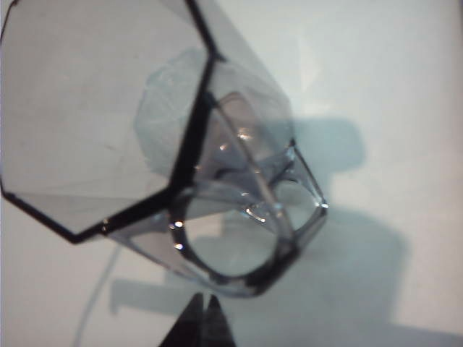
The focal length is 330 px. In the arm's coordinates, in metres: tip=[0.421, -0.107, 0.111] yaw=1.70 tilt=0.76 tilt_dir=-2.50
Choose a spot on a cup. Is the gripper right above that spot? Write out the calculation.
Cup: at (145, 108)
Going straight down, the gripper lands at: (283, 270)
Gap right in the picture ≈ -0.092 m
Gap up in the picture ≈ 0.095 m
Picture right, in the arm's axes = (cos(yaw), sin(yaw)) = (cos(1.70), sin(1.70)) = (-0.129, 0.992)
Picture up, in the arm's axes = (-sin(yaw), cos(yaw)) = (-0.992, -0.129)
Move = gap right · picture right + gap up · picture up = -0.092 · (-0.129, 0.992) + 0.095 · (-0.992, -0.129) = (-0.082, -0.104) m
Goal = tip + move = (0.421, -0.107) + (-0.082, -0.104) = (0.339, -0.211) m
Distance to move = √((-0.082)² + (-0.104)²) = 0.132 m
Lined up (within 0.02 m)? 0.132 ≥ 0.02, so no
